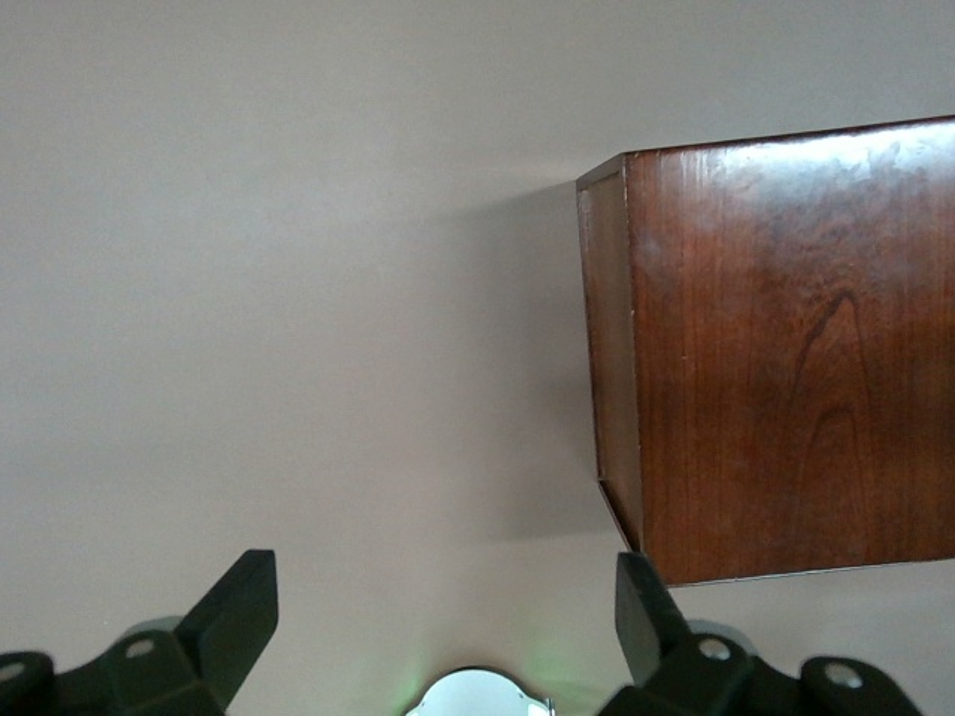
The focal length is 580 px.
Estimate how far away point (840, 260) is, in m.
0.416
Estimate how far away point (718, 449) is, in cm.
44.6
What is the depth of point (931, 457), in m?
0.448
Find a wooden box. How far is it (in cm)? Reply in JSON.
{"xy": [776, 351], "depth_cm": 43.0}
